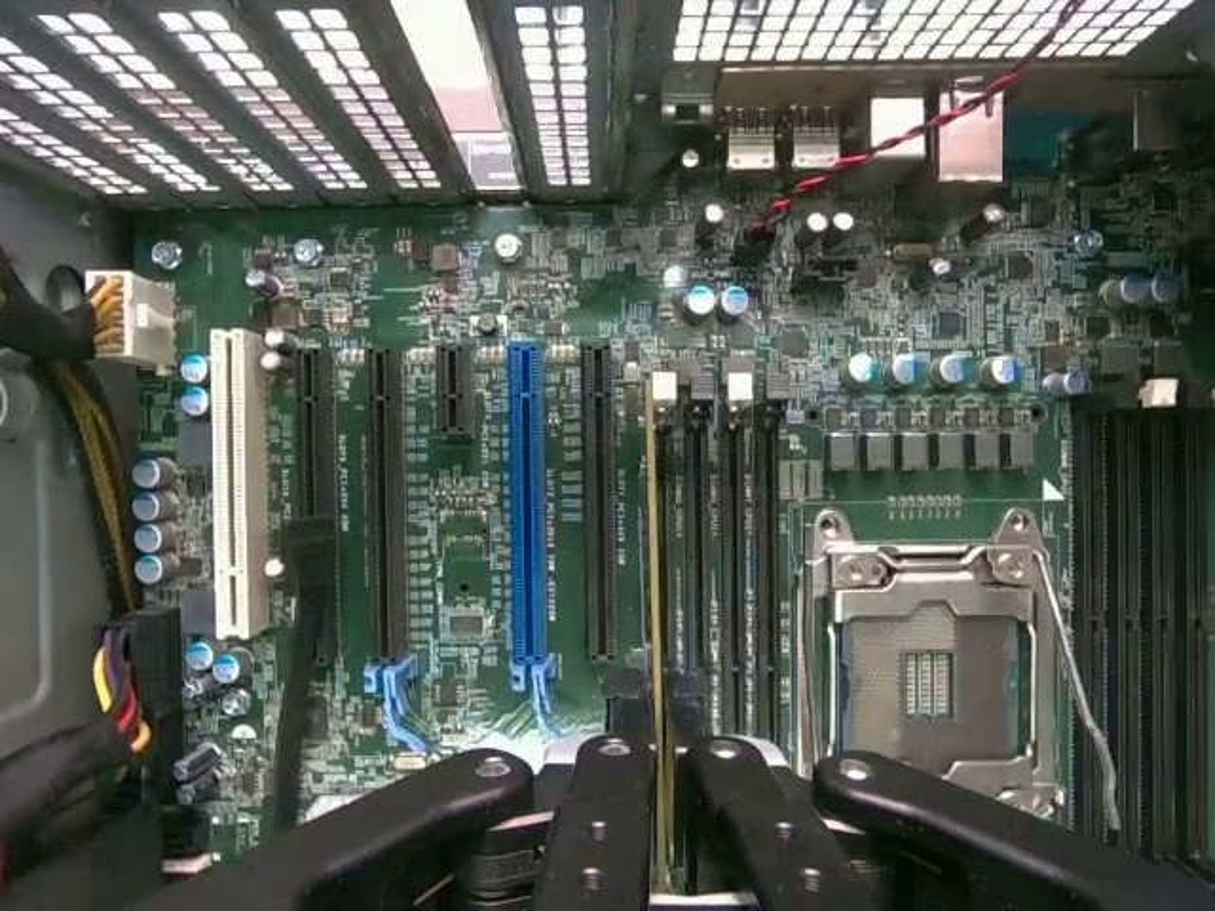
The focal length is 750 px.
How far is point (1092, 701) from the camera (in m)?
0.217
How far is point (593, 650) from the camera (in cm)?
21.1
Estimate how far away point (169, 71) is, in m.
0.142
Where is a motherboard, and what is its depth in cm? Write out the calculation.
Position in the image: (469, 388)
Edges: (165, 533), (1074, 489)
Apparent span = √((1074 - 165)² + (533 - 489)²) = 910 px
Physical span ≈ 26.9 cm
Depth = focal length · physical span / apparent span = 750 · 26.9 / 910 = 22.2 cm
